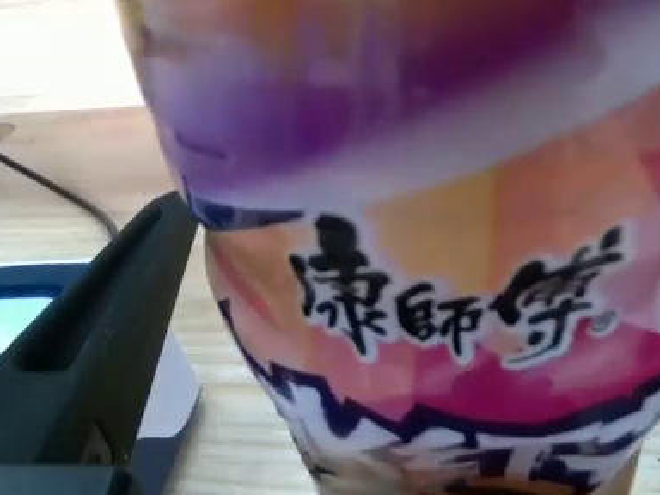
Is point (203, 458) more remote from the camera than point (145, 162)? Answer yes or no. no
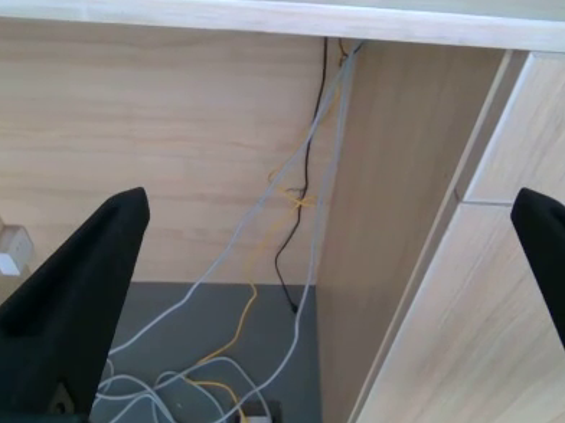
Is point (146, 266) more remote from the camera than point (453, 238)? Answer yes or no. yes
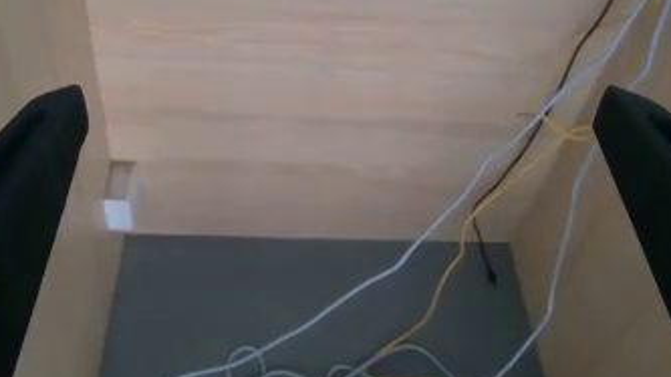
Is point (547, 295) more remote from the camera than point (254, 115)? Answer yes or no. yes
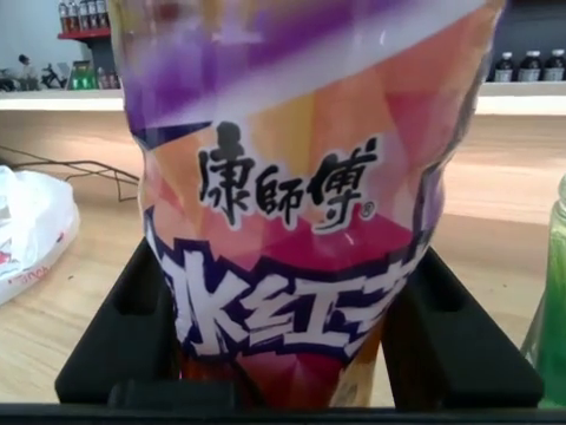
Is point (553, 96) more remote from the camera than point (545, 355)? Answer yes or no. yes
